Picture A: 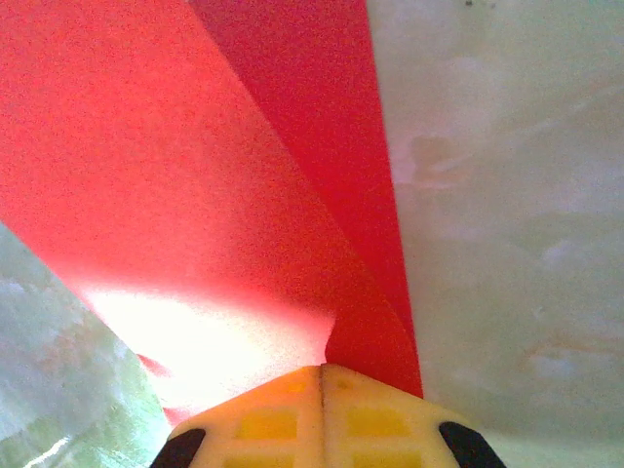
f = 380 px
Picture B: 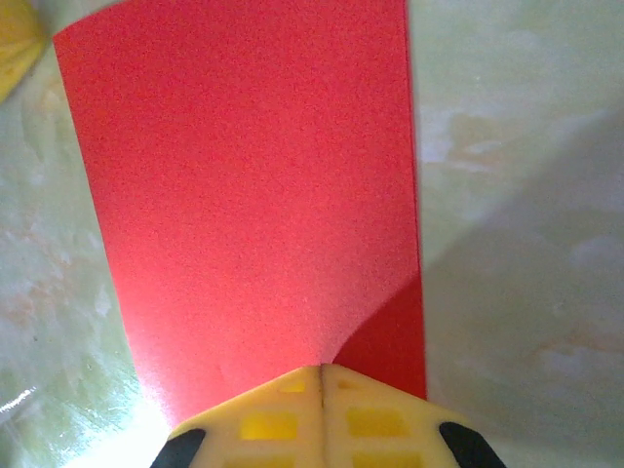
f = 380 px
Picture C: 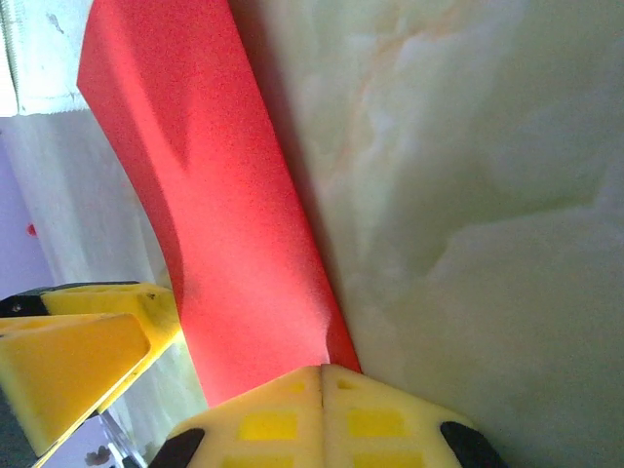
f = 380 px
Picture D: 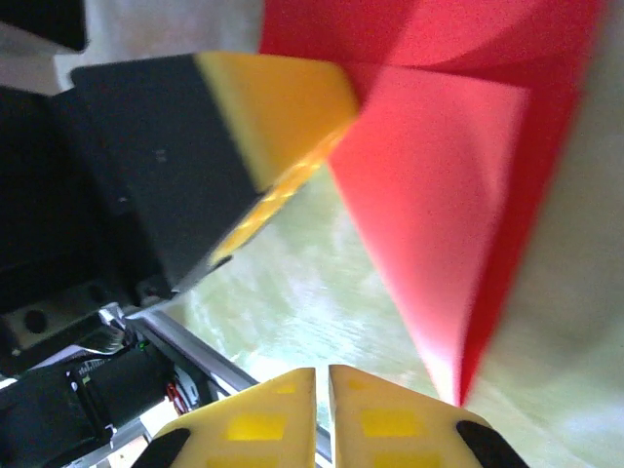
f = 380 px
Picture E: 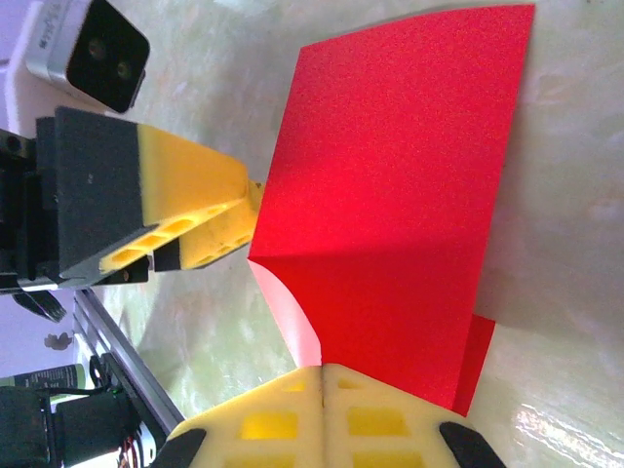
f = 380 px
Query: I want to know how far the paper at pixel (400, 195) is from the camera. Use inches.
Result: 5.5 in
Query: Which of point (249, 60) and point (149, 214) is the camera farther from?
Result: Point (249, 60)
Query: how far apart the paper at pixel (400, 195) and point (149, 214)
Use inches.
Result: 3.5 in
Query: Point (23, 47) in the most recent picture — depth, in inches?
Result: 6.5 in
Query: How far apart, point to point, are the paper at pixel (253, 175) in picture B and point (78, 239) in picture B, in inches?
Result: 3.4 in
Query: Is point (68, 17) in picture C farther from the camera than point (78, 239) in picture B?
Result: Yes
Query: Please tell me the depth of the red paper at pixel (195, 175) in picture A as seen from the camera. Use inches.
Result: 3.6 in
